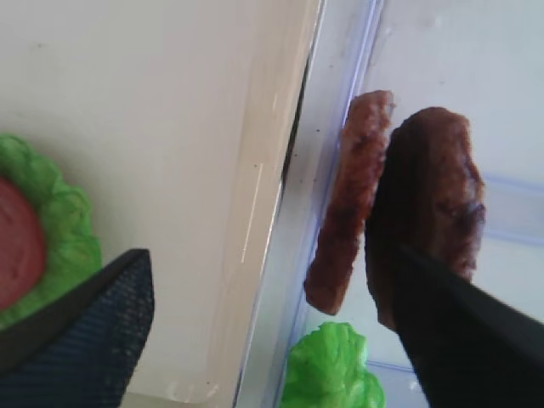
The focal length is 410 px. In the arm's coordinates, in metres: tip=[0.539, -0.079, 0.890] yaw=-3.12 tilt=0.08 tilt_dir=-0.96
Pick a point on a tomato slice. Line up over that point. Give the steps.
Tomato slice: pixel (23, 255)
Where the gripper would land: (280, 178)
Error right in the image ≈ -0.125 m
Error up in the image ≈ -0.032 m
Image right, in the arm's axes = (cos(yaw), sin(yaw)) = (cos(-3.12), sin(-3.12)) = (-1.000, -0.022)
Image up, in the arm's axes = (-sin(yaw), cos(yaw)) = (0.022, -1.000)
Move = error right × image right + error up × image up = -0.125 × (-1.000, -0.022) + (-0.032) × (0.022, -1.000) = (0.124, 0.035) m
Goal = tip + move = (0.539, -0.079) + (0.124, 0.035) = (0.663, -0.044) m
Length of the move = √(0.124² + 0.035²) = 0.129 m
Lined up before moving (within 0.02 m)? 0.129 ≥ 0.02, so no
